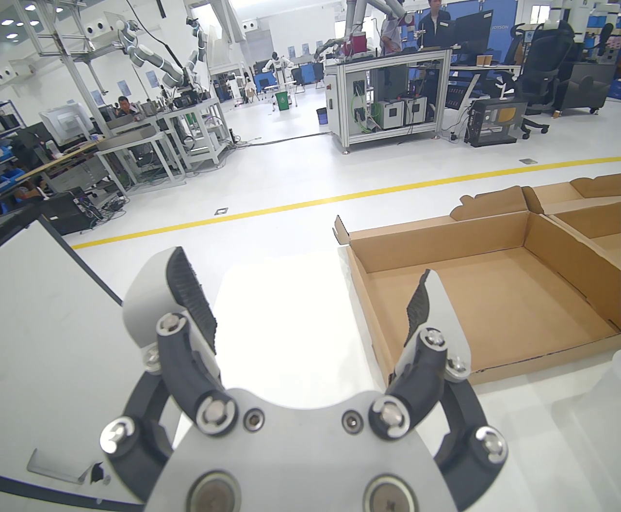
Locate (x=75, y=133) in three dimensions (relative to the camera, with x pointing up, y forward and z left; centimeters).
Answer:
(166.7, 282.7, 300.4)

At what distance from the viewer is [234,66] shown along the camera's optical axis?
222.35 inches

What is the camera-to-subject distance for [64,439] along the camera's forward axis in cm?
33.4

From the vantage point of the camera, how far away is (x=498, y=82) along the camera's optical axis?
2415mm

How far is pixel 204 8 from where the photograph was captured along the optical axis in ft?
13.98

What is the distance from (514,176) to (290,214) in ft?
6.35

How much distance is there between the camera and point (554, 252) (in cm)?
32.9

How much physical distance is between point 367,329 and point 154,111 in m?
4.03

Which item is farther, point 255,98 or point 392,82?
point 255,98

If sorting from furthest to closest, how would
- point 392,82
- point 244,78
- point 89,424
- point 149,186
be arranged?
point 244,78, point 149,186, point 392,82, point 89,424

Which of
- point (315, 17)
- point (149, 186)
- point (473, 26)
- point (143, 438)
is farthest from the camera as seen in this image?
point (315, 17)

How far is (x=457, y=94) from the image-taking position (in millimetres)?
2532

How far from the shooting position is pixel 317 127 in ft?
12.86

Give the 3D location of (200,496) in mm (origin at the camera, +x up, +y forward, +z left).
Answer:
(-53, 47, 23)

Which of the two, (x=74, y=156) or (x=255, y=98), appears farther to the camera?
(x=255, y=98)

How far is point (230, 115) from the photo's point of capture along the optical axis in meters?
5.48

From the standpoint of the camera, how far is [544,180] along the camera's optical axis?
68.76 inches

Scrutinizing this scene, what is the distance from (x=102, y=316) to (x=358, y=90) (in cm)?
311.6

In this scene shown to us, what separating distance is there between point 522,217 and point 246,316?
0.49 meters

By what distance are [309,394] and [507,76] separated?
11.730 feet

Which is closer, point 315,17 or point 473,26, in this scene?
point 473,26

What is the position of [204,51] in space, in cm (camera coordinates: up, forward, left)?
(334.3, 351.0, 156.6)

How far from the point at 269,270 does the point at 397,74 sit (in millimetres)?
3411
